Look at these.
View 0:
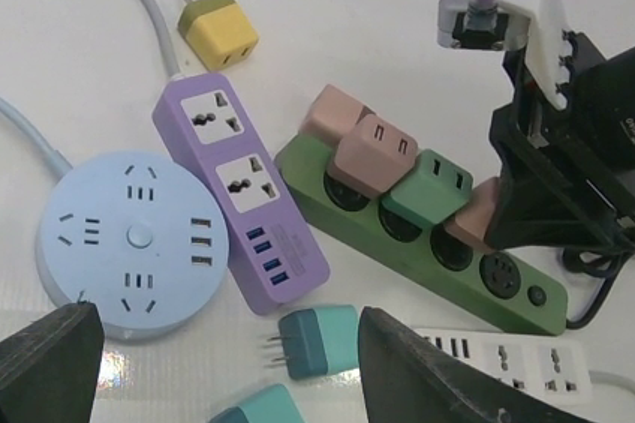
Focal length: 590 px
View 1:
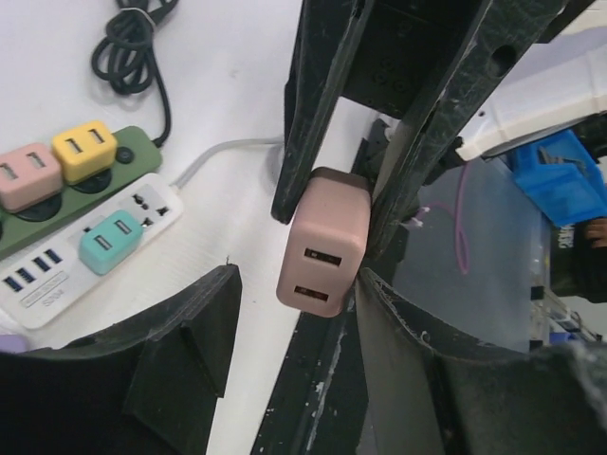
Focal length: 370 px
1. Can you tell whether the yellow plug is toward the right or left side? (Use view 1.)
Left
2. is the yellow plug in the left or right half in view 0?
Left
